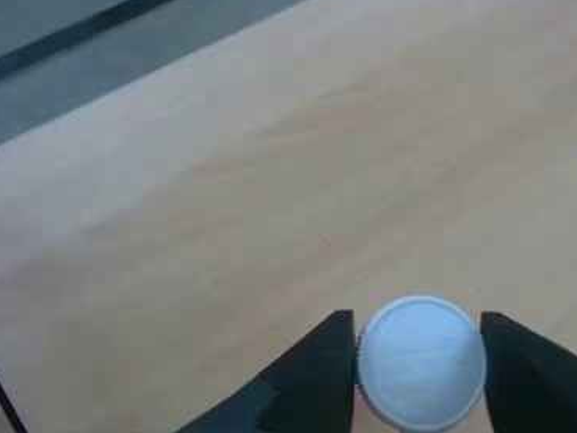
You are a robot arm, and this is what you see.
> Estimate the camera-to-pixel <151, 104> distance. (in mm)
210 millimetres
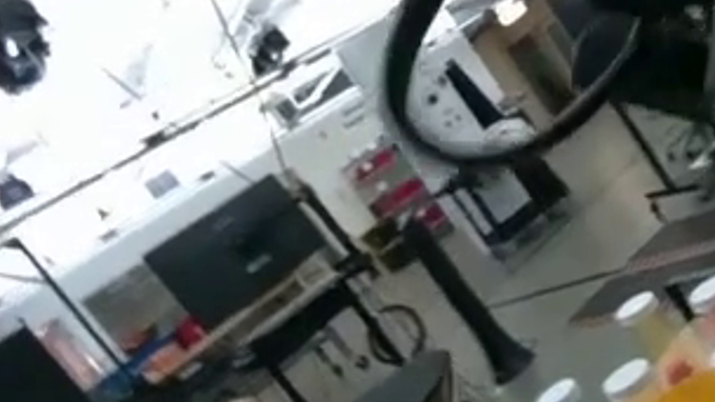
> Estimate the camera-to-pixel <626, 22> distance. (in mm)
226 millimetres
